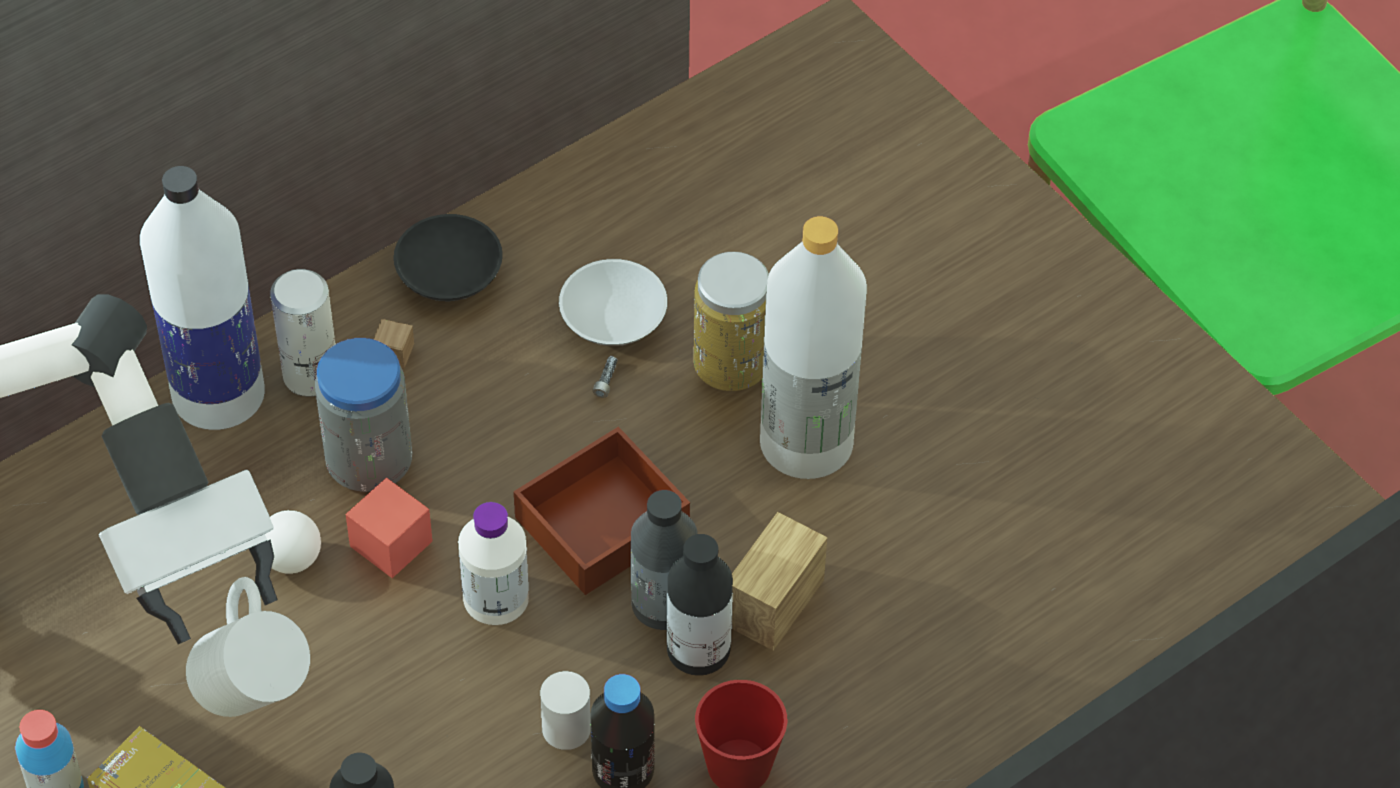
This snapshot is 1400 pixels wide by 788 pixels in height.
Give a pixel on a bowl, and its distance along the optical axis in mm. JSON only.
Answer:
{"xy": [448, 257], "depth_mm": 3144}

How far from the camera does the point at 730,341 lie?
9.799 feet

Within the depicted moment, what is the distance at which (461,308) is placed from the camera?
311.2 cm

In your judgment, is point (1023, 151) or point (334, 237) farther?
point (1023, 151)

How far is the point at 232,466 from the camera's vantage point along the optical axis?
9.833 ft

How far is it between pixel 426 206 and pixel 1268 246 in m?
0.943

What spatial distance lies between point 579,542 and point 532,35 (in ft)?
2.673

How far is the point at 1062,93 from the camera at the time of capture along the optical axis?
13.840 feet

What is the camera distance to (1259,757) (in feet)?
8.978

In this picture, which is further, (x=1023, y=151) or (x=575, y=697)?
(x=1023, y=151)

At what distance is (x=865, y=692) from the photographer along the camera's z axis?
9.379 feet

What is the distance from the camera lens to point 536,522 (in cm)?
292.4

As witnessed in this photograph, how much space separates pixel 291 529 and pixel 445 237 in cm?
40.0

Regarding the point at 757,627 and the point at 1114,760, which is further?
the point at 757,627

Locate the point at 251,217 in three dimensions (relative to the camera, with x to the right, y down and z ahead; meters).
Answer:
(-0.483, -0.190, 3.459)

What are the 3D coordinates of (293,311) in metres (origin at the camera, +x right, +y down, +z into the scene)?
(-0.372, -0.075, 2.940)

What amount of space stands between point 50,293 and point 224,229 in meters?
0.552

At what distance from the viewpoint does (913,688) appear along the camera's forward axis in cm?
286.2
